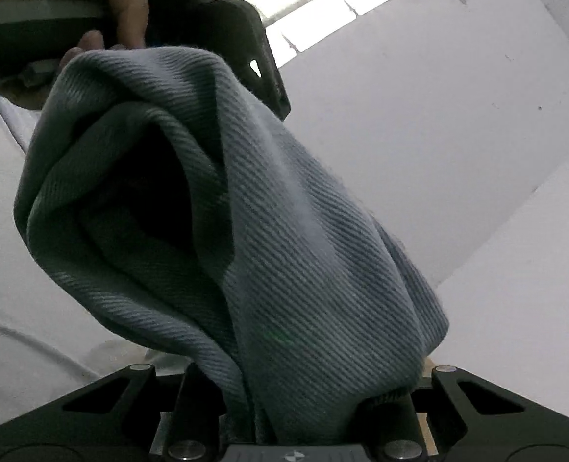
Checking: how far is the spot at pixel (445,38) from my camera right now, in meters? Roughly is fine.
About 1.43 meters from the camera.
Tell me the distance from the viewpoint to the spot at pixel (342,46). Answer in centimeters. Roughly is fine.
Roughly 141 centimeters.
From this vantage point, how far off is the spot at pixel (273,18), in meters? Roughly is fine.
I'd estimate 1.50 meters.
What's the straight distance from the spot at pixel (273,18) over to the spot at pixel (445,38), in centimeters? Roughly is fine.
80 centimeters or so.
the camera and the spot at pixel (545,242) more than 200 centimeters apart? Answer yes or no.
no
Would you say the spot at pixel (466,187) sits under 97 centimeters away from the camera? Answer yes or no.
no
